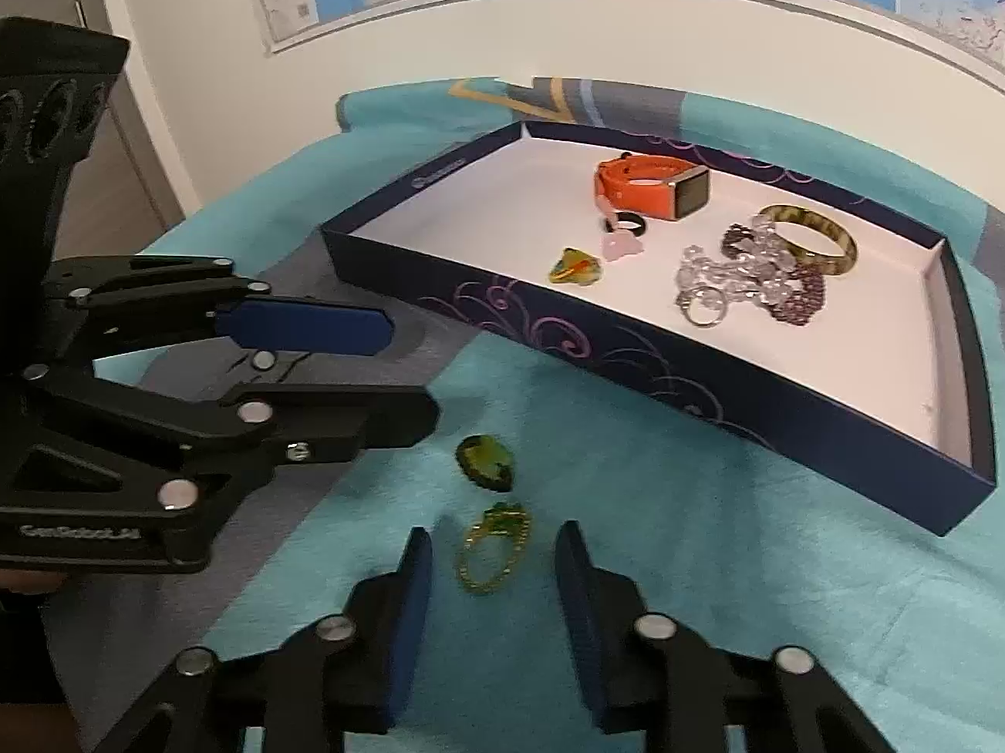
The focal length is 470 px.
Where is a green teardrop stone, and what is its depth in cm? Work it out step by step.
Pixel: (487, 463)
Endpoints: (457, 463), (514, 463)
Apparent span = 514 - 457 = 57 px
Real span ≈ 1.7 cm
Depth = focal length * real span / apparent span = 470 * 1.7 / 57 = 14.0 cm
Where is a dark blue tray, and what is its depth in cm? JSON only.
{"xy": [643, 354], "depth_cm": 14.2}
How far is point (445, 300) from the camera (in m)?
0.19
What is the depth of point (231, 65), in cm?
57.7
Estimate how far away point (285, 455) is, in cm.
9.9
